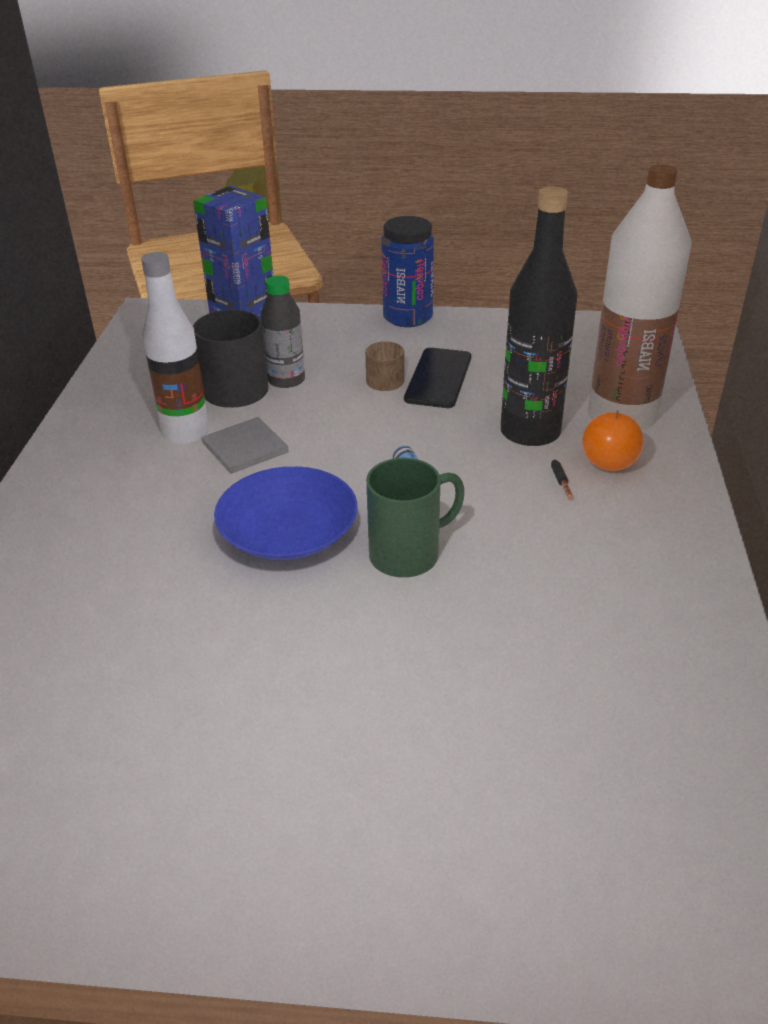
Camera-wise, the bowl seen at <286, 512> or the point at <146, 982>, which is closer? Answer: the point at <146, 982>
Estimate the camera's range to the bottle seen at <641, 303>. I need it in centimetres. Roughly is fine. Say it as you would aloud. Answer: one hundred seven centimetres
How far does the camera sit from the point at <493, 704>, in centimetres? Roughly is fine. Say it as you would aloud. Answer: eighty-five centimetres
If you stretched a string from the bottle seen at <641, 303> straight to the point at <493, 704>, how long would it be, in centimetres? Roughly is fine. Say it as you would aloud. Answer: fifty centimetres
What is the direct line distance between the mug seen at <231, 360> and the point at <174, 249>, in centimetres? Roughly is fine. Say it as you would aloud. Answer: one hundred forty-three centimetres
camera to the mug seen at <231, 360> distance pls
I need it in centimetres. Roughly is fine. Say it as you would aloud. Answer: one hundred twenty centimetres
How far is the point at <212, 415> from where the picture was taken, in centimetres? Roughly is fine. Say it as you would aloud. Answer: one hundred twenty-three centimetres
